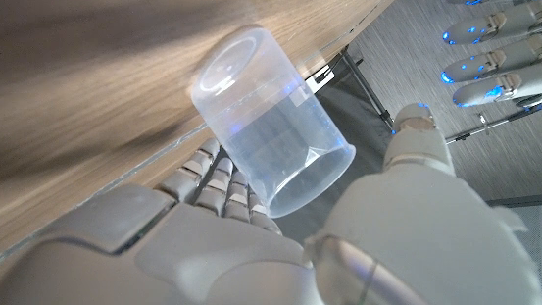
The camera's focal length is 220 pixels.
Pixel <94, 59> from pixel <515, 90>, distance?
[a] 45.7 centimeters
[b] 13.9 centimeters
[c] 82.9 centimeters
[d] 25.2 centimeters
[d]
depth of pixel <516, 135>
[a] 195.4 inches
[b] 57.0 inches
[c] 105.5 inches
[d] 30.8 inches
[b]
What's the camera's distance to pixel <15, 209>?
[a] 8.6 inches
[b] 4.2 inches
[b]
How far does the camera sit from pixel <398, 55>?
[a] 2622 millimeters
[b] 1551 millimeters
[b]
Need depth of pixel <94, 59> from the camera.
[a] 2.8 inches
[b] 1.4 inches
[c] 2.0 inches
[a]
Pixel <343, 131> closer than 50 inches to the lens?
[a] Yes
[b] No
[a]
